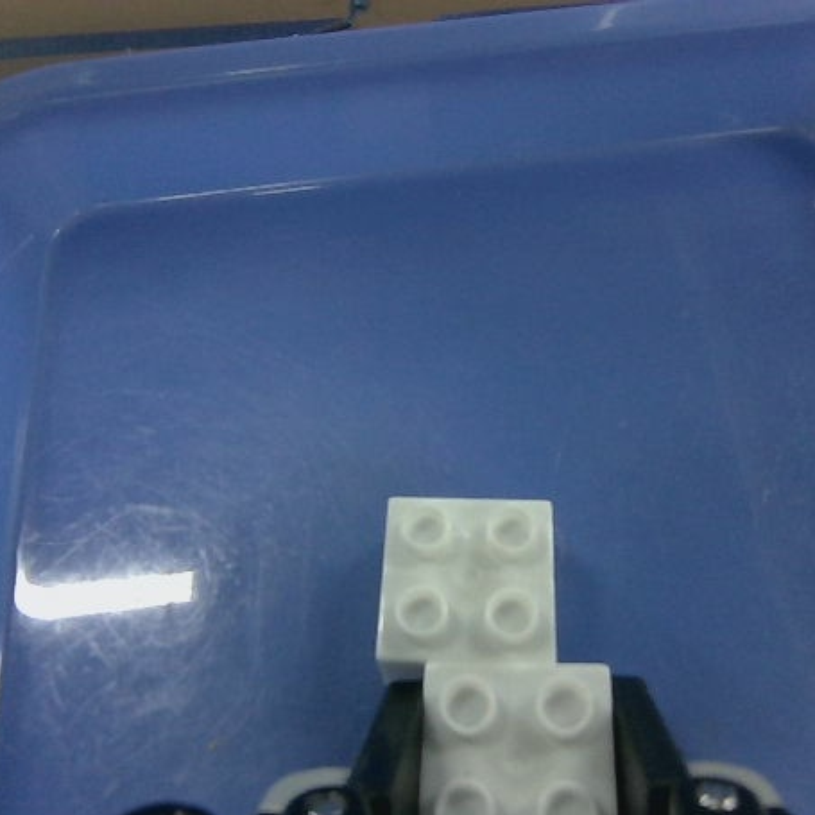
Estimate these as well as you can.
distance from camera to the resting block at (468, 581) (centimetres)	15.2
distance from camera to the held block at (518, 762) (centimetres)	13.3
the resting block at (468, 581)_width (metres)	0.031
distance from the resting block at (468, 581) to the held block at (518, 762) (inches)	1.3
